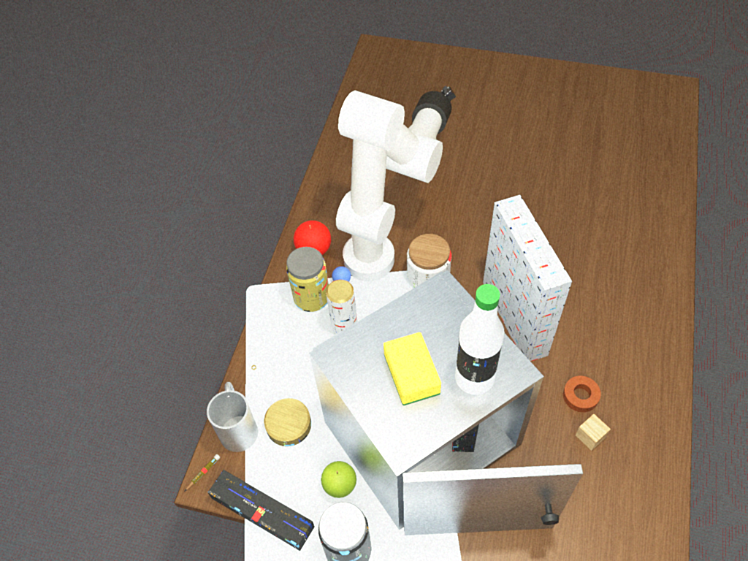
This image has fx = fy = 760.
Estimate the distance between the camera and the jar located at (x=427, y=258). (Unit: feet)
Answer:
about 4.9 feet
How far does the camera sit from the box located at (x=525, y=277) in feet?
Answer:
about 4.3 feet
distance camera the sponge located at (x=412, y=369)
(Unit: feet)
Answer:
about 3.7 feet
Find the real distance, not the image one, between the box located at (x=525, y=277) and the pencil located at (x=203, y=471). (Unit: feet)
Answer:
about 2.2 feet
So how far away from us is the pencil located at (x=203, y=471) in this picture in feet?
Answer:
about 4.5 feet
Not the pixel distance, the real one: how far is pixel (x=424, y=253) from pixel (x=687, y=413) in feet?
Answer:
about 1.9 feet
